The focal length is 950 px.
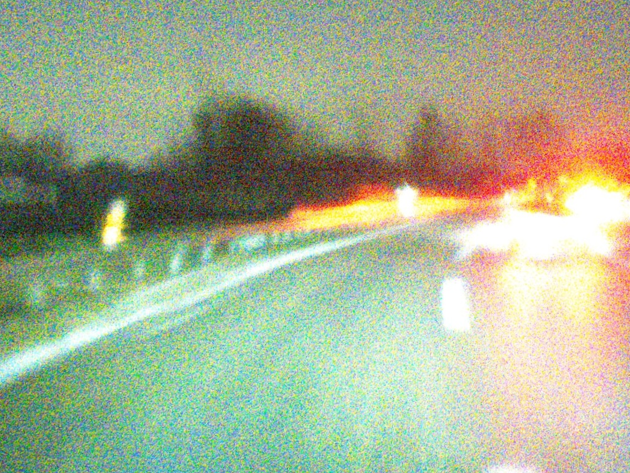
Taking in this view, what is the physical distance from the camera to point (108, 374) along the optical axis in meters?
8.18

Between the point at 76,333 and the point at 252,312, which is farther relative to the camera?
the point at 252,312

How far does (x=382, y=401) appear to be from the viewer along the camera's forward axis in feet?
24.3

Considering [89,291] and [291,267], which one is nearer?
[89,291]

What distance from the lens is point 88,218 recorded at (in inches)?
541

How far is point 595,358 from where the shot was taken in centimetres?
947

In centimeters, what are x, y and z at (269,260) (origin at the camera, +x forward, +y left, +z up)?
(2078, 99, -48)

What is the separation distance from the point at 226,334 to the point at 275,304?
287cm

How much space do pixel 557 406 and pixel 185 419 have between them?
2.77 metres

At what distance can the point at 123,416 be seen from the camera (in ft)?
22.0

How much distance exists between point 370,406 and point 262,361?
194 cm

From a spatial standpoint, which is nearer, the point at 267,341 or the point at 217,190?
the point at 267,341

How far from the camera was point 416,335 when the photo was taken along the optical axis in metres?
10.6

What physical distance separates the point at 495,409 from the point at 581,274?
13.4m

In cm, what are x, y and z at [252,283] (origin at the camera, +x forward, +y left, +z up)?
(1610, 104, -75)

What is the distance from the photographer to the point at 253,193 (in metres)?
38.1

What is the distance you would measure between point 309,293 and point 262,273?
3.93 meters

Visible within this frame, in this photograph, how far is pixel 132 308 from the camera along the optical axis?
39.7 feet

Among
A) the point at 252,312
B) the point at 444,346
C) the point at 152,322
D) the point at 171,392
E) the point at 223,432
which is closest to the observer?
the point at 223,432

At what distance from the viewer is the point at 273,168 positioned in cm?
3820

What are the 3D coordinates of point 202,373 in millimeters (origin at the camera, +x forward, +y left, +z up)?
(8261, 950, -1110)

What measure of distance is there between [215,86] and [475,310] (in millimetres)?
42764

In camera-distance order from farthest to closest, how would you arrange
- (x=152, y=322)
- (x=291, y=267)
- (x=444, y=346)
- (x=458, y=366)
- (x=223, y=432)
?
(x=291, y=267) > (x=152, y=322) > (x=444, y=346) > (x=458, y=366) > (x=223, y=432)
